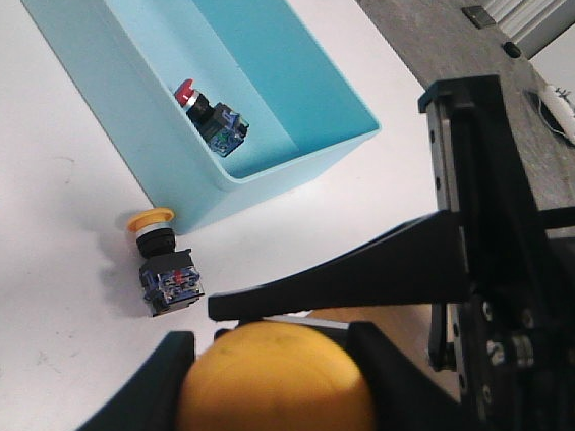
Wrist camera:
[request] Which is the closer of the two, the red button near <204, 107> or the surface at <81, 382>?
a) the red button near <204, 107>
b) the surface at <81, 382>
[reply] b) the surface at <81, 382>
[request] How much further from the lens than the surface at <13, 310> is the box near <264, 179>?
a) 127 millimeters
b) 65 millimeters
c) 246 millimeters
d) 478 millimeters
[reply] b) 65 millimeters
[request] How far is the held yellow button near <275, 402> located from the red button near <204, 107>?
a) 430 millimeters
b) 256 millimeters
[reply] a) 430 millimeters
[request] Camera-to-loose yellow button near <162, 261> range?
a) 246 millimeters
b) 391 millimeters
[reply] b) 391 millimeters
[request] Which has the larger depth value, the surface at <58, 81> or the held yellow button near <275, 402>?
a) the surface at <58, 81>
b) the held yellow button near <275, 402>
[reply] a) the surface at <58, 81>
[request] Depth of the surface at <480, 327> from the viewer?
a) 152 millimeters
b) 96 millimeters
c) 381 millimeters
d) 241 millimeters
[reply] a) 152 millimeters
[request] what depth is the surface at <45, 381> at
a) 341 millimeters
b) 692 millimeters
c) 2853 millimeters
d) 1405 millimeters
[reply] a) 341 millimeters
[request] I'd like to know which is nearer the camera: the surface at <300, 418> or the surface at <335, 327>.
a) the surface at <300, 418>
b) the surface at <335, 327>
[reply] a) the surface at <300, 418>
